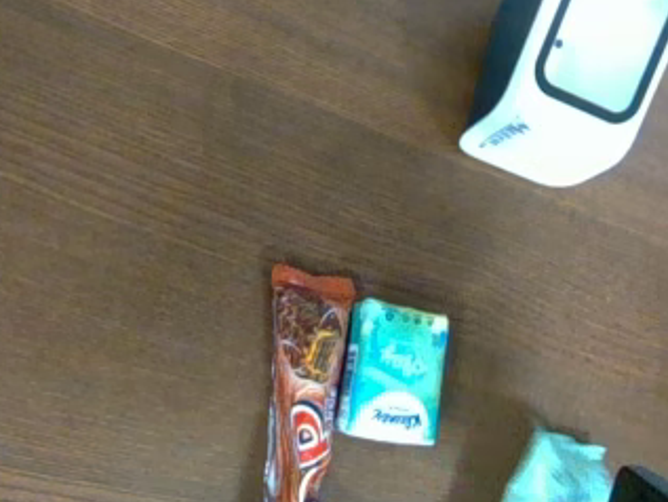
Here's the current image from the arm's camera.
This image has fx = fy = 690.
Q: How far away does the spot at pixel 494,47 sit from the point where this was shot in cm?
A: 45.2cm.
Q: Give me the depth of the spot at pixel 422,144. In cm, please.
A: It's roughly 44.4cm from the lens.
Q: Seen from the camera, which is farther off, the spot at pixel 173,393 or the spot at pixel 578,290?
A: The spot at pixel 578,290 is farther.
